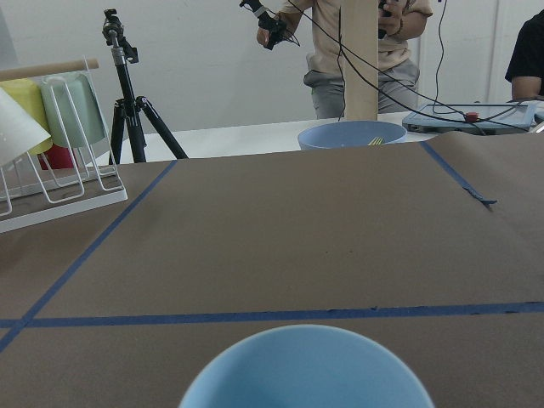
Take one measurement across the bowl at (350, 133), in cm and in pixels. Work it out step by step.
True size ≈ 19.9 cm
Opposite edges: (298, 137), (406, 130)
Apparent size = √((406 - 298)² + (137 - 130)²) = 108 px
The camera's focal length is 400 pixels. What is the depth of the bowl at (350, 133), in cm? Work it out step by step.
Depth = focal length × true size / apparent size = 400 × 19.9 / 108 = 73.7 cm
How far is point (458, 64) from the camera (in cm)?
233.1
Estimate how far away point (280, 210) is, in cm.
44.3
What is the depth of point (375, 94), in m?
1.17
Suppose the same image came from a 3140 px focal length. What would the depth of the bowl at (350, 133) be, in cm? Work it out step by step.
Depth = focal length × true size / apparent size = 3140 × 19.9 / 108 = 578.6 cm
